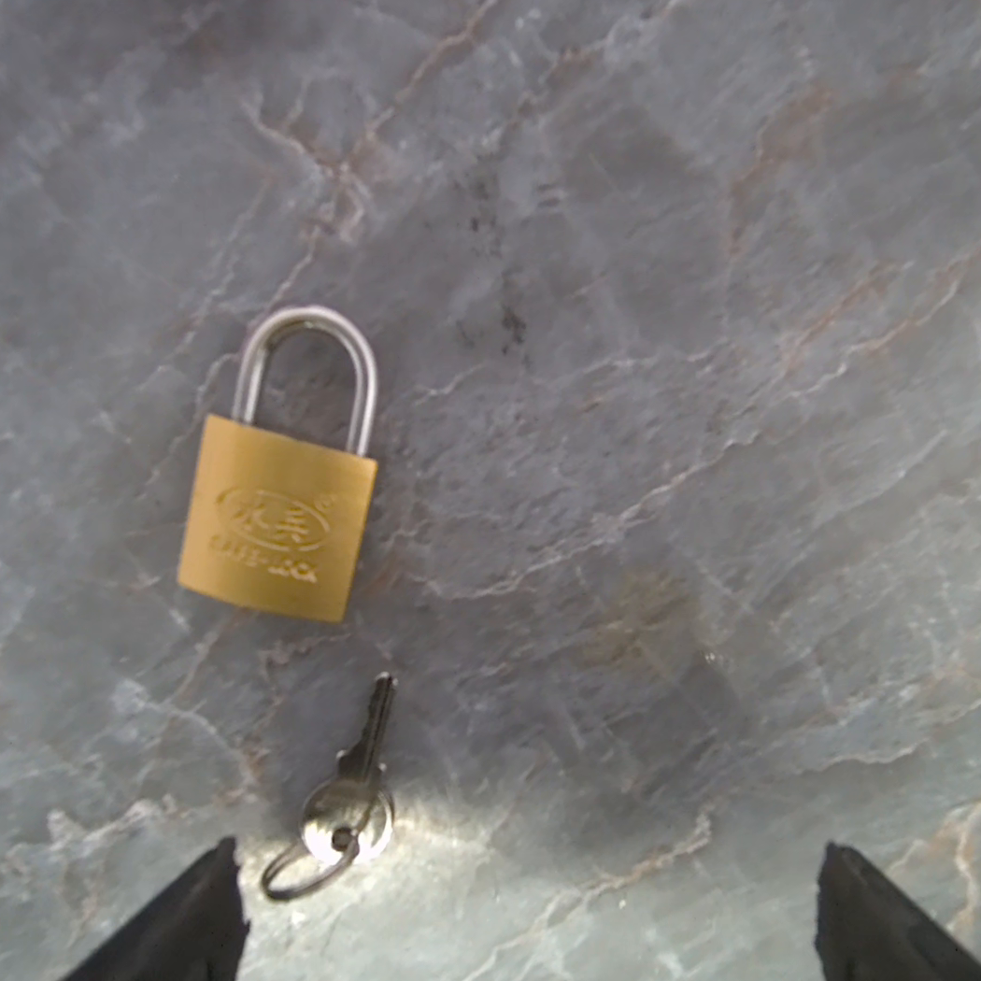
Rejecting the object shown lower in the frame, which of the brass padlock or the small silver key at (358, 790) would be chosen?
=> the brass padlock
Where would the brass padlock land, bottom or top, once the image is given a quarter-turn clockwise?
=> top
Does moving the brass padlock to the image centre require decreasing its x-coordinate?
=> no
